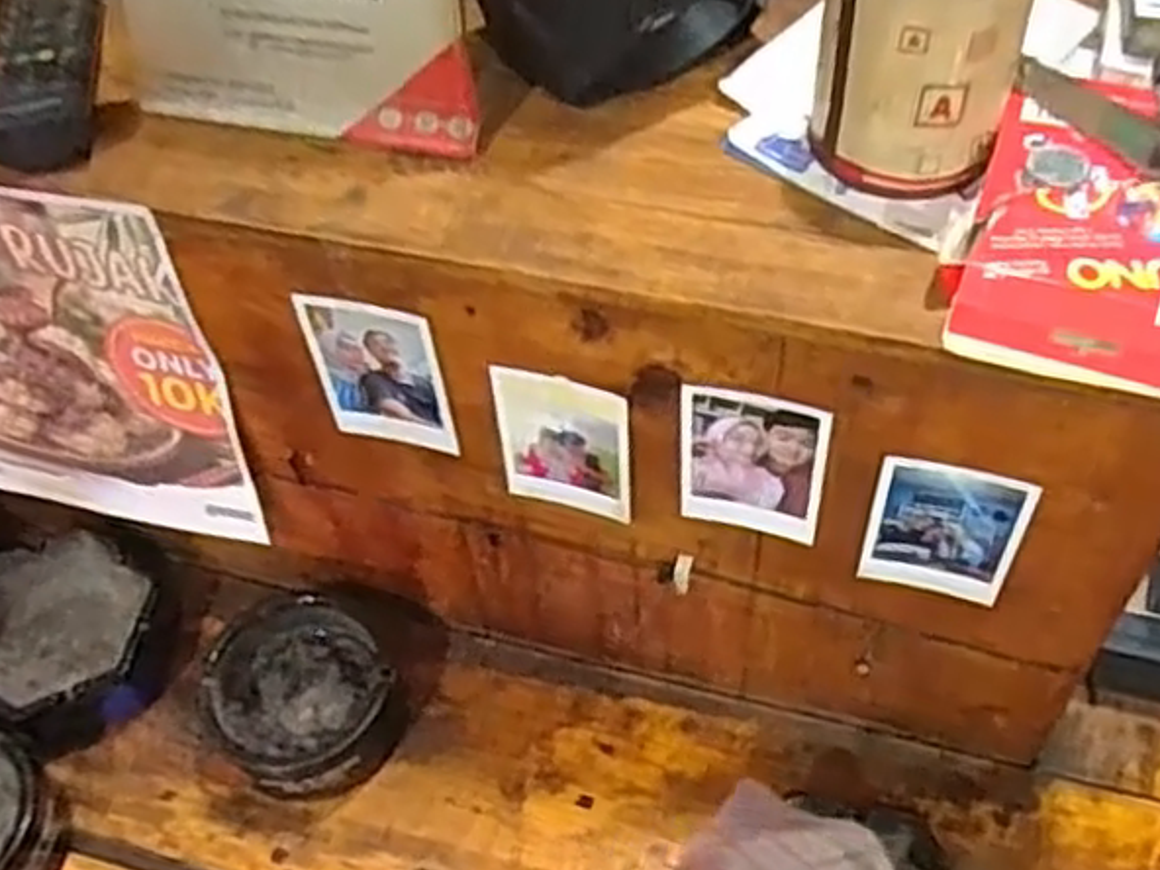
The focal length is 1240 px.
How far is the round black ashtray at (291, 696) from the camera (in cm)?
67.0
